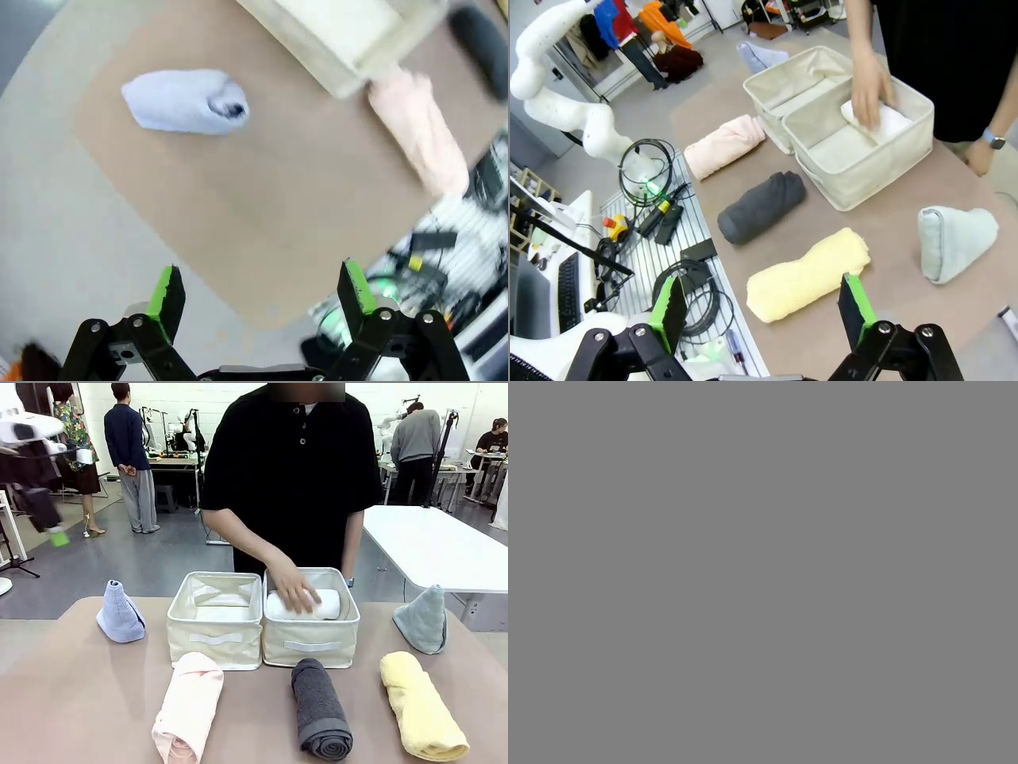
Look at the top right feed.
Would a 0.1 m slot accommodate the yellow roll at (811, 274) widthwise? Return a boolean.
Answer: True
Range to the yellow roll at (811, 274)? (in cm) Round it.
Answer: 49 cm.
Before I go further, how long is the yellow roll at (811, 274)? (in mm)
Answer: 241 mm.
